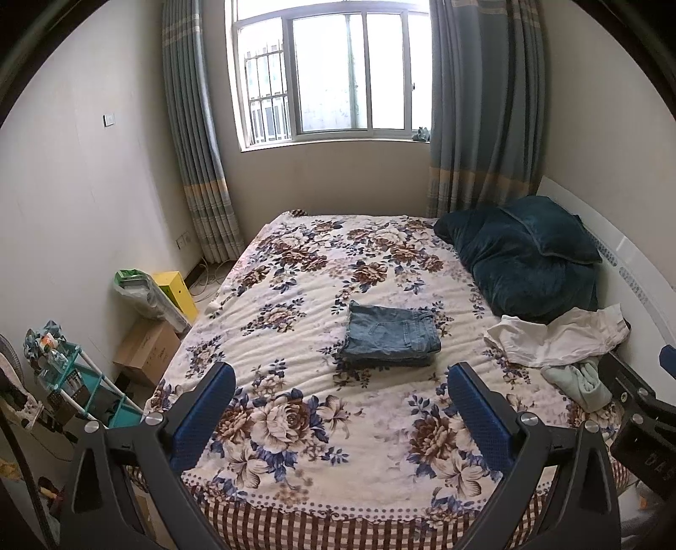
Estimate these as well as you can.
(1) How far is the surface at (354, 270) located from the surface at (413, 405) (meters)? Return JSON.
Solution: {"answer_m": 0.75}
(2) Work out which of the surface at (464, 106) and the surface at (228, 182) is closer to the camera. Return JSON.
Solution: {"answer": "surface at (464, 106)"}
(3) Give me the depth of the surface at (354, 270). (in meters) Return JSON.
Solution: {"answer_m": 1.32}
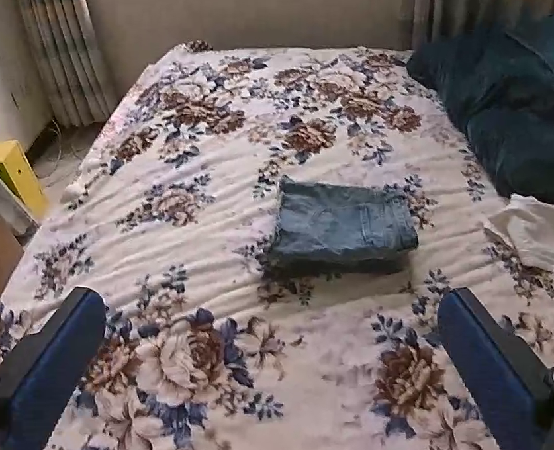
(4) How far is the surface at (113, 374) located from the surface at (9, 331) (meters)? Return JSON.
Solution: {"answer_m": 0.37}
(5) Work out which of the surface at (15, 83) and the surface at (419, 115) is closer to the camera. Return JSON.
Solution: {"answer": "surface at (419, 115)"}
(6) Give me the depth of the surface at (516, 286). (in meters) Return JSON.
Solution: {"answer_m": 0.89}
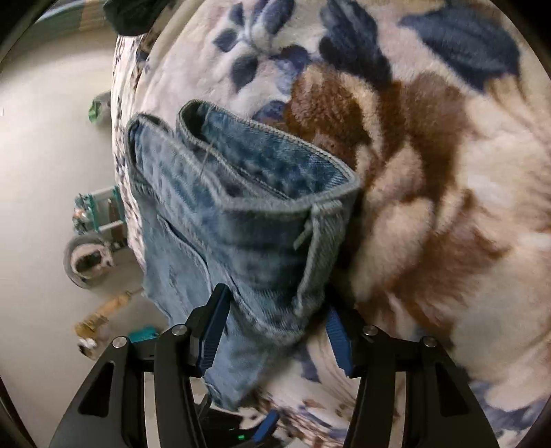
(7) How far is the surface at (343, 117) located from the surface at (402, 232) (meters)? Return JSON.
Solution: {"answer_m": 0.06}
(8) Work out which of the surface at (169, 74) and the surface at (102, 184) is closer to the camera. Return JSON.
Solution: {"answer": "surface at (169, 74)"}
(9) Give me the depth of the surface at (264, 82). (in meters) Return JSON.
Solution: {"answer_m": 0.10}
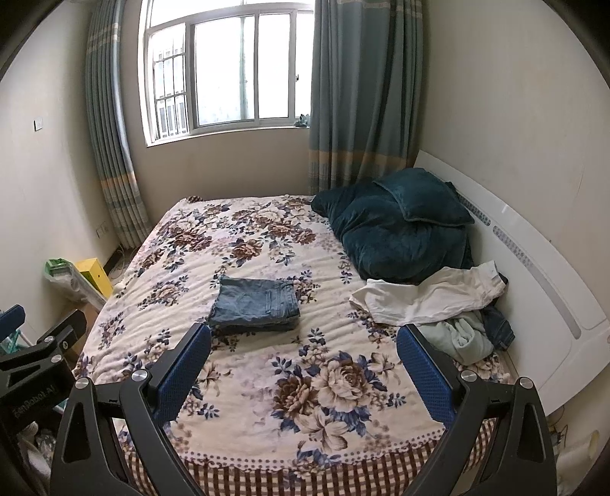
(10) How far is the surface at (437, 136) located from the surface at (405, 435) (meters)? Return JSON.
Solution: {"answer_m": 1.88}
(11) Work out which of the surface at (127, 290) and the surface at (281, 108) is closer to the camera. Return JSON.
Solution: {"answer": "surface at (127, 290)"}
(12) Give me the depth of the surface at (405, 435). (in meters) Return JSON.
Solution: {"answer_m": 0.55}
